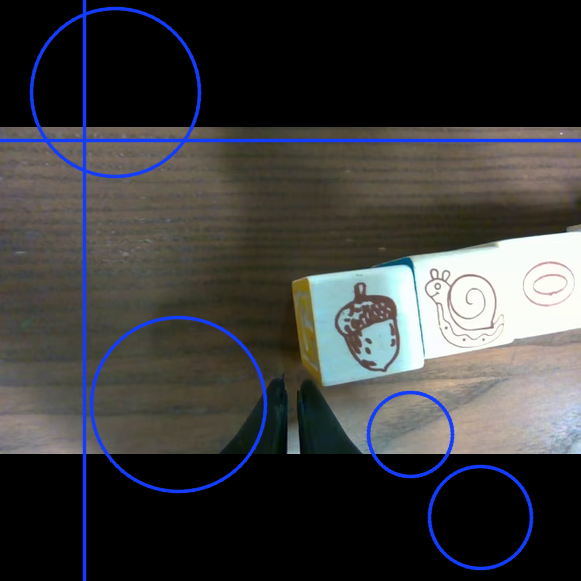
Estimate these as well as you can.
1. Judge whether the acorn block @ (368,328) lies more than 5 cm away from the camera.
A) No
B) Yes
B
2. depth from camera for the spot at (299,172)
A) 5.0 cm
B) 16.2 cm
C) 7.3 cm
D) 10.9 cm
D
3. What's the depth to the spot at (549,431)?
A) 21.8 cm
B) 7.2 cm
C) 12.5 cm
C
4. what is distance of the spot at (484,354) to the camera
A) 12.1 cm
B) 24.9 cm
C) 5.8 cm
A
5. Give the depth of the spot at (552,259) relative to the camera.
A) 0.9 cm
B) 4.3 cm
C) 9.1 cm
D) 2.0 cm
C
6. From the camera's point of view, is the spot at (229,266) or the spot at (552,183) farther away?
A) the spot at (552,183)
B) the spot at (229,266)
A
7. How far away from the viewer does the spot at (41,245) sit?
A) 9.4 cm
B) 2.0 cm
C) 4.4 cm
A
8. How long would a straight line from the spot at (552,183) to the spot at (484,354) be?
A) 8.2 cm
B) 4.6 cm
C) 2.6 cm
A
